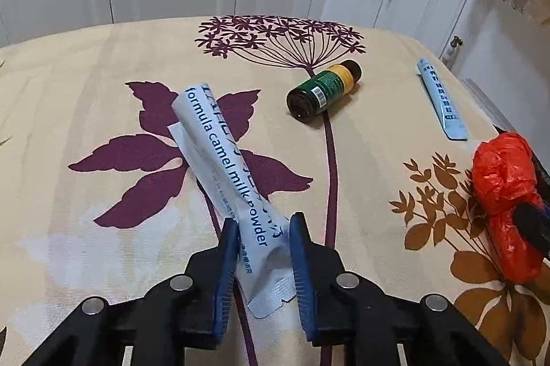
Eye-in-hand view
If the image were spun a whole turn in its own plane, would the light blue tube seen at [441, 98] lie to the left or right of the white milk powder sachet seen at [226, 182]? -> right
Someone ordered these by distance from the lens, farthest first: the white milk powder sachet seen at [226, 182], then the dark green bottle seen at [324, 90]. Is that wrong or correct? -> wrong
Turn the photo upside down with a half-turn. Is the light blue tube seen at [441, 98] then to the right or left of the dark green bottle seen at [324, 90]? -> left
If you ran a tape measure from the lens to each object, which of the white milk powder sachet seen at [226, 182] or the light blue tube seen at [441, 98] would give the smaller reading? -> the white milk powder sachet
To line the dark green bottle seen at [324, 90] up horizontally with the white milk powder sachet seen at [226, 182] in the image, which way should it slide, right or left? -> left
